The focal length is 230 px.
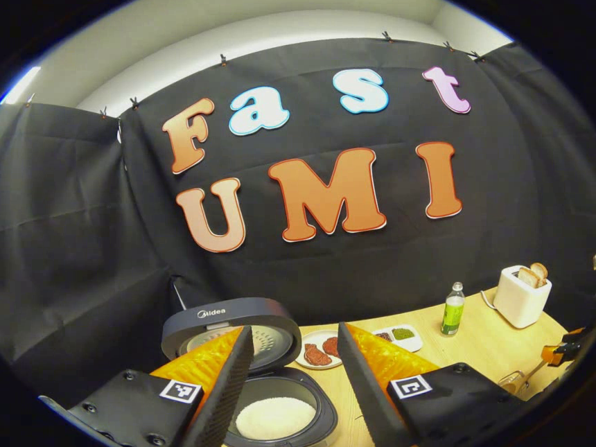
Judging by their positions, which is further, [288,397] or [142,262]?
[142,262]

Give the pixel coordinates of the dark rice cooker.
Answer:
(326,415)

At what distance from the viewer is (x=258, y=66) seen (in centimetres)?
75.3

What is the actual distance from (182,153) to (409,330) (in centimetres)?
120.2

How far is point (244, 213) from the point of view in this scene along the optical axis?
837 millimetres

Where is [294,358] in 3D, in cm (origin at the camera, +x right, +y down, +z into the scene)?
(-0.3, 29.3, 35.1)

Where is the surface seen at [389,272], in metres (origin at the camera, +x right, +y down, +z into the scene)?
(0.346, 0.205, 0.762)

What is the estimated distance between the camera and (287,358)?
13.50 inches

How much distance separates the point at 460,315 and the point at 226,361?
0.67 meters

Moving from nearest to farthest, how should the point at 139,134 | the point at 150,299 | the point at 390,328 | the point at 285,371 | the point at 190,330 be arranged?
the point at 190,330
the point at 285,371
the point at 390,328
the point at 150,299
the point at 139,134

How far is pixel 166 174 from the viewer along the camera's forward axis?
0.90 metres

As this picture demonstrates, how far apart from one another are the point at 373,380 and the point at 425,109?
0.94m

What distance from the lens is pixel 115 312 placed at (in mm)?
560

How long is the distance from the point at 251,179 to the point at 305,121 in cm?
32.5

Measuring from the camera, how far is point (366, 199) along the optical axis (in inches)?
29.05

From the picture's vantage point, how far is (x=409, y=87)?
0.65 metres

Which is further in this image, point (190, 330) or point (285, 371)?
point (285, 371)

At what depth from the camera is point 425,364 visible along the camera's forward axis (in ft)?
0.24
